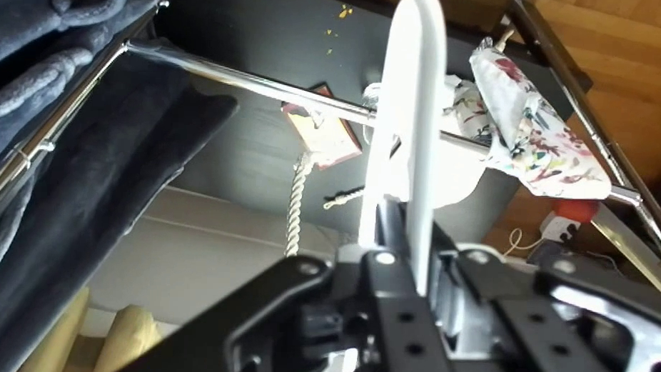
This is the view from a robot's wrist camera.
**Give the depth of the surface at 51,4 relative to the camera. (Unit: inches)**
14.8 in

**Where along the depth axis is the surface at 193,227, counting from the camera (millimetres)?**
1623 mm

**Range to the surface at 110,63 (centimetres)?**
52.6 cm

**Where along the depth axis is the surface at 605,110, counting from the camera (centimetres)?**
160.5 cm

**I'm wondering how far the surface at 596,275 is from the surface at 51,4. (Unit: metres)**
0.399 m

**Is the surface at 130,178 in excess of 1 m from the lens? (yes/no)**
no

